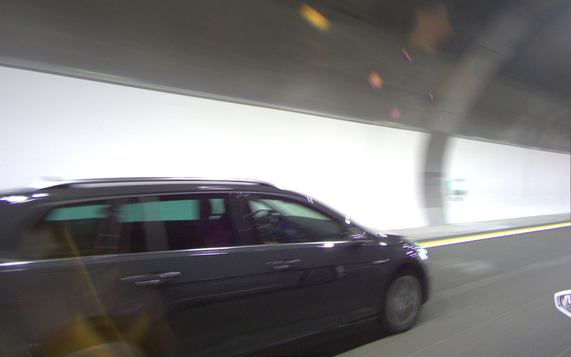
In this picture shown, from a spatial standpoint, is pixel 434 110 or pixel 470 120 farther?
pixel 470 120

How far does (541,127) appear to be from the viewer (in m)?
13.1

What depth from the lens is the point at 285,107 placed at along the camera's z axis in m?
6.96

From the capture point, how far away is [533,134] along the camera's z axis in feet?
43.3

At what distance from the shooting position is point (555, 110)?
41.7ft

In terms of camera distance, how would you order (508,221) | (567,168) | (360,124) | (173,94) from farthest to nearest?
(567,168), (508,221), (360,124), (173,94)

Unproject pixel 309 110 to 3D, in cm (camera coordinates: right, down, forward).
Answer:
(56, -170, 736)

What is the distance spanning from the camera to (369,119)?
8340 millimetres

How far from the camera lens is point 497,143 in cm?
1206

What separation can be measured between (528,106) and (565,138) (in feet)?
17.6

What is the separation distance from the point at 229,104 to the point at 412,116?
19.3ft

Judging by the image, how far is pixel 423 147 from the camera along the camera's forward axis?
9.84 m

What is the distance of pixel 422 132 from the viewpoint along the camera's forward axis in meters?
9.57

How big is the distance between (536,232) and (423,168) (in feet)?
12.0

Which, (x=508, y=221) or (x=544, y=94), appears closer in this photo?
(x=508, y=221)

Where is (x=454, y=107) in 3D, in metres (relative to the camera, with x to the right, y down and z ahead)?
(5.62, -2.35, 9.85)

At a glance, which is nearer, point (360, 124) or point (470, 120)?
point (360, 124)

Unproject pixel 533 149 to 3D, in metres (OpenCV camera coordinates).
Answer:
(11.58, -1.41, 13.77)

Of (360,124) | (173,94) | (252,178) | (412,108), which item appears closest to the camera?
(173,94)

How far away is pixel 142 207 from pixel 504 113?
44.1ft

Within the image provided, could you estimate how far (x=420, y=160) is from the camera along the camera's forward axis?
9908mm

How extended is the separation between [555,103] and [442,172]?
21.3ft

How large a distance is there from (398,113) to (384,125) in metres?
0.61
